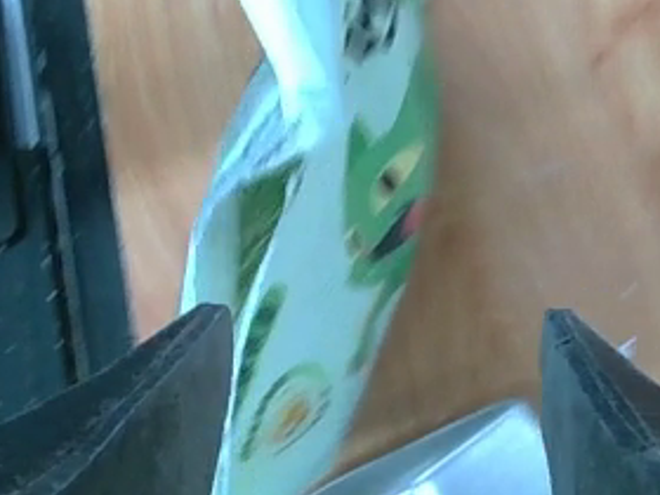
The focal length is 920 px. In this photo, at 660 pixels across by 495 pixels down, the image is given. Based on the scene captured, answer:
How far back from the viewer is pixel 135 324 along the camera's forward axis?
0.470 metres

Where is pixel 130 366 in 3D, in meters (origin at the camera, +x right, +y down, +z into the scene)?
(-0.025, 0.015, 0.118)

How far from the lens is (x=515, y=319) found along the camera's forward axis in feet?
1.389

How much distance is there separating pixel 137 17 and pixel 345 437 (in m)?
0.253

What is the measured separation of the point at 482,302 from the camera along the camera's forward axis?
42.9 cm

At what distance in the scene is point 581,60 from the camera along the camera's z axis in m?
0.442

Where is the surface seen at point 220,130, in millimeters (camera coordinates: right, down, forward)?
(-56, -61, 482)

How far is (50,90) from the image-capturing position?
0.524 metres

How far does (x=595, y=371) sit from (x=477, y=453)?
0.295 m

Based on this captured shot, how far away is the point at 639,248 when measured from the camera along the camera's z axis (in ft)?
1.364

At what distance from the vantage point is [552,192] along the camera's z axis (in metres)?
0.431

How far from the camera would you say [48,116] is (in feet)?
1.710

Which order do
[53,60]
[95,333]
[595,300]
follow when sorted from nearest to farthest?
[595,300] < [95,333] < [53,60]

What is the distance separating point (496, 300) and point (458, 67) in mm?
121

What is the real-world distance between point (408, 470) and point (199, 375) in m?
0.294

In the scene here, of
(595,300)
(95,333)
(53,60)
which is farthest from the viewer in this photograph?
(53,60)

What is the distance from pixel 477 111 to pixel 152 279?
0.183 meters

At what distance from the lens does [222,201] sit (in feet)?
0.776

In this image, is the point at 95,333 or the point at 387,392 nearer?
the point at 387,392

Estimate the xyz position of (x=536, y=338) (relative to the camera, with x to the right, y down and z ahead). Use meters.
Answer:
(0.096, 0.042, 0.419)

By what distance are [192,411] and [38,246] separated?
390 millimetres

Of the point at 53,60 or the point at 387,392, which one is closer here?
the point at 387,392
